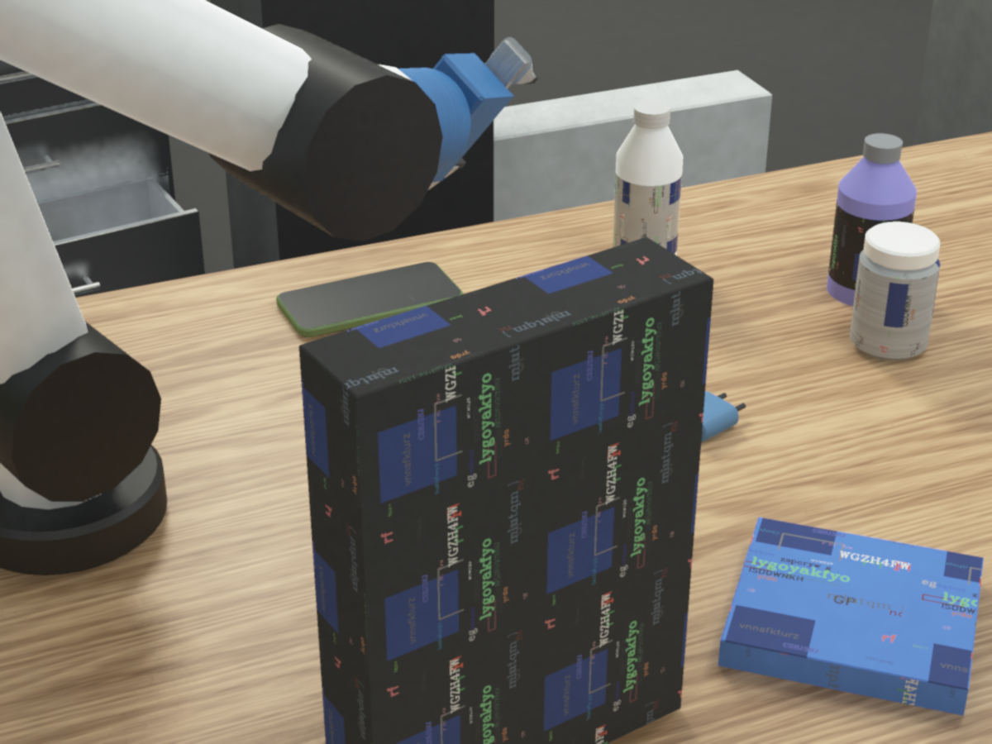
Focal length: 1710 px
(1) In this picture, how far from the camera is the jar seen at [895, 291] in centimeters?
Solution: 131.0 cm
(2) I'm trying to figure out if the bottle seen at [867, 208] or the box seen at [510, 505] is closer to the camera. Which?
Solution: The box
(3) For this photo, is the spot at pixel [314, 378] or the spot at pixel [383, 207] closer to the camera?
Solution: The spot at pixel [314, 378]
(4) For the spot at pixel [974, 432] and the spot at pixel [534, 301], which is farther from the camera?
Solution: The spot at pixel [974, 432]
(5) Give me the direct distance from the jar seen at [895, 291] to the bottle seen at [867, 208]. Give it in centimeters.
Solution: 9.6 cm
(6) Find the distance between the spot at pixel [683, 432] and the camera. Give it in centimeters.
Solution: 89.8 cm
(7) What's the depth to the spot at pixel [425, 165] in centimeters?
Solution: 106.8 cm
